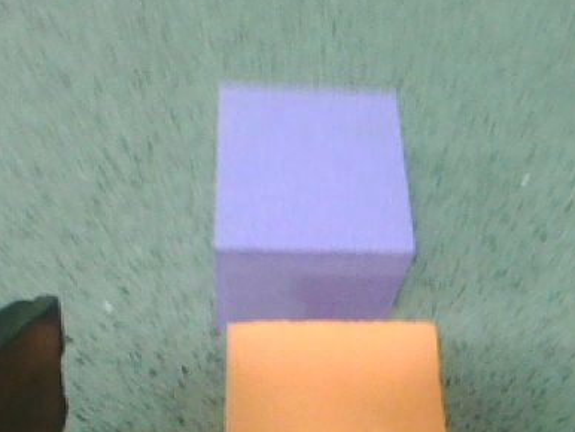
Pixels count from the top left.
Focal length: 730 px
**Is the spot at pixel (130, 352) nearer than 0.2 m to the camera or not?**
no

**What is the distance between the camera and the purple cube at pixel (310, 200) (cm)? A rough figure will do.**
It's 22 cm away.

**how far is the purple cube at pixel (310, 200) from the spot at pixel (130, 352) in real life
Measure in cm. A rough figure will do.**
Close to 9 cm.

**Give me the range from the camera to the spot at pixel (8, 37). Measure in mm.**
It's roughly 324 mm from the lens.

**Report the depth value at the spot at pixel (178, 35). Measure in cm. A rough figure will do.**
33 cm or so.

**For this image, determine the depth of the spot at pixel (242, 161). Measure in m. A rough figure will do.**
It's 0.23 m away.

